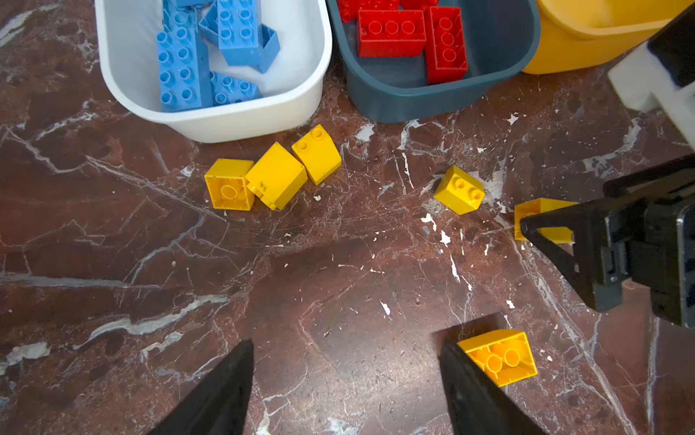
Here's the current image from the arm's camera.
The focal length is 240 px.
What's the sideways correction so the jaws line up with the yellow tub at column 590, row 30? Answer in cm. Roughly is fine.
It comes to 20 cm to the right.
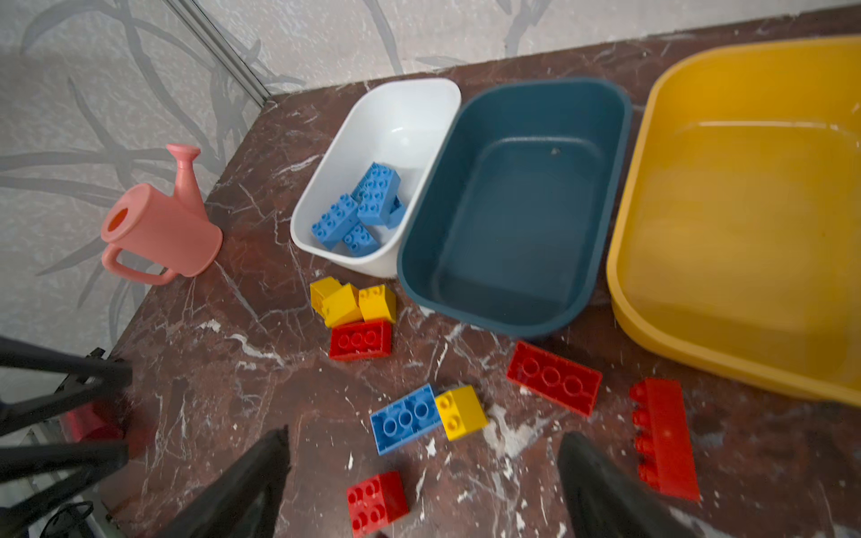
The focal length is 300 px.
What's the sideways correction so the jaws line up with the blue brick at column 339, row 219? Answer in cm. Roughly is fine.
It comes to 10 cm to the left.
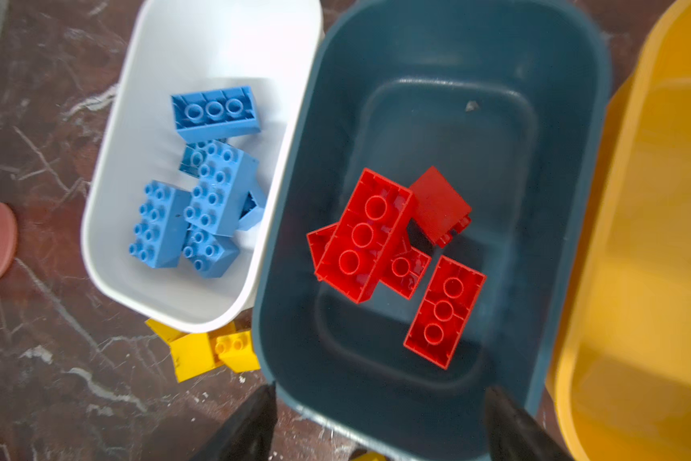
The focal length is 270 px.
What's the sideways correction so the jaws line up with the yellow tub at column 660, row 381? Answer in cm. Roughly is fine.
It comes to 18 cm to the right.
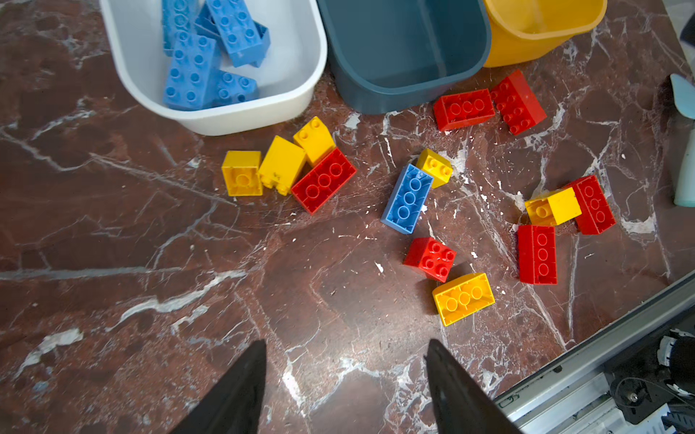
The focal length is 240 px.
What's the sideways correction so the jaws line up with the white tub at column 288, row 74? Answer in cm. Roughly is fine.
It comes to 6 cm to the left.
